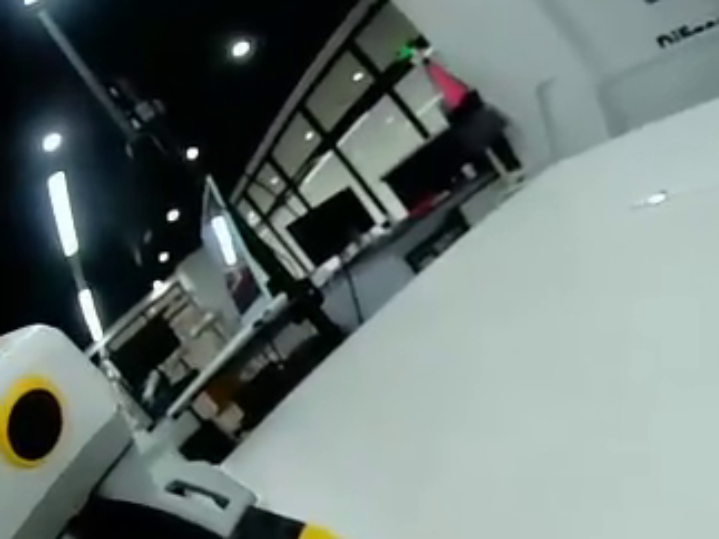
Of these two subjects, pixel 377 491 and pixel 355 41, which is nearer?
pixel 377 491

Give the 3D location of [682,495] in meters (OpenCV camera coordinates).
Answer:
(0.106, 0.068, 0.114)

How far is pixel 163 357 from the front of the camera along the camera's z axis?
3015 millimetres

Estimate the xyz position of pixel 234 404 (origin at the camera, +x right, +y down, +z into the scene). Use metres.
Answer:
(-0.910, 0.926, 3.198)

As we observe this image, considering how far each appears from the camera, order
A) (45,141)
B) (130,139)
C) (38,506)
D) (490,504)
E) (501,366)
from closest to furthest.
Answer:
(38,506)
(490,504)
(501,366)
(130,139)
(45,141)

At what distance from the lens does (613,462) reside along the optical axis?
15.1cm

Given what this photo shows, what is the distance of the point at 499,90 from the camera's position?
6.870 ft

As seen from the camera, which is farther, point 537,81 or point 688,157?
point 537,81

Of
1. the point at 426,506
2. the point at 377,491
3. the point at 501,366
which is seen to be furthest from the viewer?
the point at 501,366

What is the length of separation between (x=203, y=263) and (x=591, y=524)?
174.42 inches

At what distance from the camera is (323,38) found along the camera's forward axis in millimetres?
3168

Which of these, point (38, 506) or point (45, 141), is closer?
point (38, 506)

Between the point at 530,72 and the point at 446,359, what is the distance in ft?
6.503

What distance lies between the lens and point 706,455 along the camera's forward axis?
0.395 feet

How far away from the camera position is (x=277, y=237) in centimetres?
435.3

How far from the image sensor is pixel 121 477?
13.9 centimetres

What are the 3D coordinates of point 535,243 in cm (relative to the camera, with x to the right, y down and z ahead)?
(19.7, -3.6, 51.2)

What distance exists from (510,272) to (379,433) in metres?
0.234

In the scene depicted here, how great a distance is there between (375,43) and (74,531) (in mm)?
3384

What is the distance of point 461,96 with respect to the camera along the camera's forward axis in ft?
7.230

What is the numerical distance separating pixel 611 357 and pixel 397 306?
1.521ft

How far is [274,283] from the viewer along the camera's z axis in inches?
29.14

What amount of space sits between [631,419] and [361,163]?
11.792 feet
